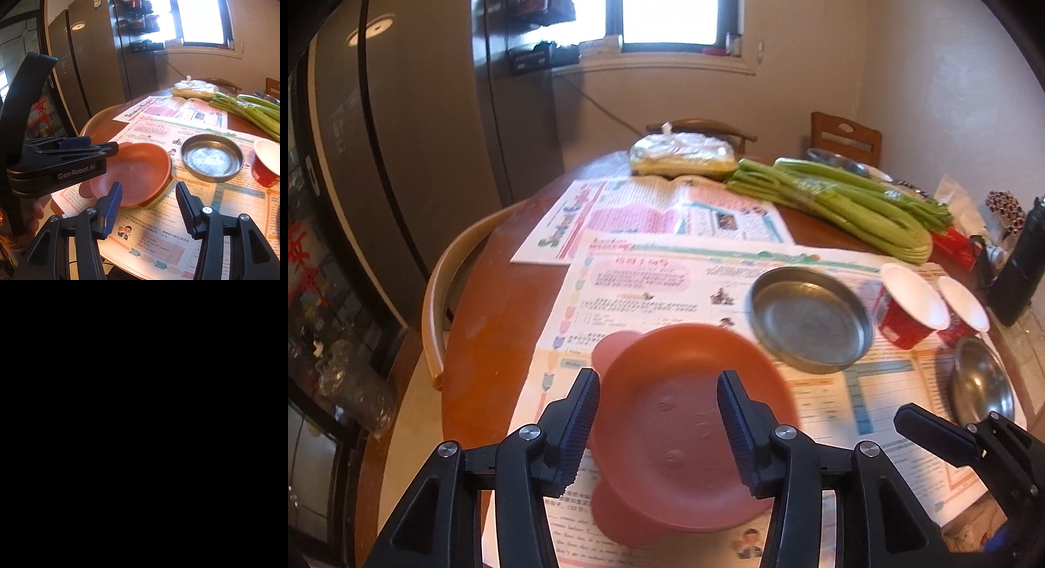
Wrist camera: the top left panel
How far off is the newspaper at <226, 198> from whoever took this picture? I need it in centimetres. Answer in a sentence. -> The newspaper at <226, 198> sits 16.8 cm from the camera.
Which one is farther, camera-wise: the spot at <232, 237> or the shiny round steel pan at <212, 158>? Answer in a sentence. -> Checking the spot at <232, 237> against the shiny round steel pan at <212, 158>, the farther from the camera turns out to be the shiny round steel pan at <212, 158>.
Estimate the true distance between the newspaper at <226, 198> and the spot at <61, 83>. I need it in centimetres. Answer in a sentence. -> From the newspaper at <226, 198> to the spot at <61, 83> it is 166.1 cm.
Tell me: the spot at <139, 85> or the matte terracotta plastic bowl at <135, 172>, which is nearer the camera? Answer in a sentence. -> Depth-wise, of the spot at <139, 85> and the matte terracotta plastic bowl at <135, 172>, the nearer is the matte terracotta plastic bowl at <135, 172>.
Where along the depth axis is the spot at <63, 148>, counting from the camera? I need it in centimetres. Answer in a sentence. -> The spot at <63, 148> sits 15.8 cm from the camera.
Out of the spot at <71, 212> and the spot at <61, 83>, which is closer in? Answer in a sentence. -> Between the spot at <61, 83> and the spot at <71, 212>, the nearer to the camera turns out to be the spot at <71, 212>.
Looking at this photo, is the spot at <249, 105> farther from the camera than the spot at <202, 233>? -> yes
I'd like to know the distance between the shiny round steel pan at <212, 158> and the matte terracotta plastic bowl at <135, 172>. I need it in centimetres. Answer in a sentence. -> The 3D distance between the shiny round steel pan at <212, 158> and the matte terracotta plastic bowl at <135, 172> comes to 16.2 cm.
